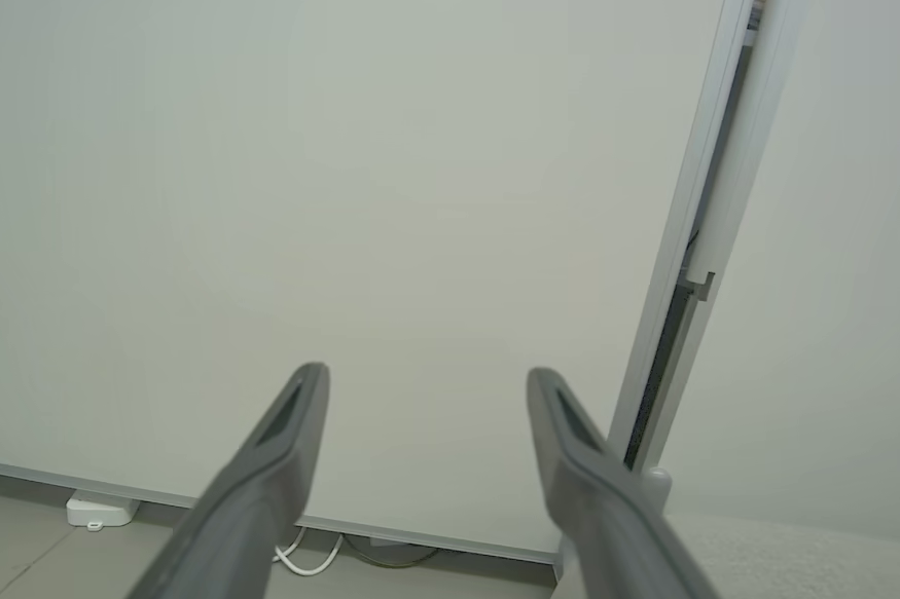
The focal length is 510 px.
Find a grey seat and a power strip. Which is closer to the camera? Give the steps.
Grey seat: at (805, 596), depth ≈ 30.1 cm
Power strip: at (99, 508), depth ≈ 76.0 cm
Depths: 30.1 < 76.0
Answer: grey seat
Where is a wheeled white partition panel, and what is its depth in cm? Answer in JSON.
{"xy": [272, 247], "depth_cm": 59.7}
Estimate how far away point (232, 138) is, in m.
0.559
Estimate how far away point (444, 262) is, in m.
0.587
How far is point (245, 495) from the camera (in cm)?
7.5
